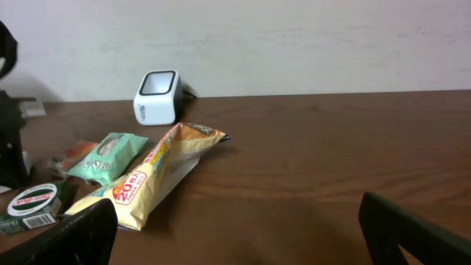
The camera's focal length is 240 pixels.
1. Which half of the photo would a careless crop have to discard to lose the part of the yellow snack bag at (140,190), left or right?
A: left
B: right
A
2. Should the camera pan right to bring the teal packet at (104,164) to the centre of the shot?
A: yes
B: no
B
3. Of two statements, 'the yellow snack bag at (140,190) is left of the centre' and 'the yellow snack bag at (140,190) is right of the centre', which is true, the first or the second?
A: the first
B: the second
A
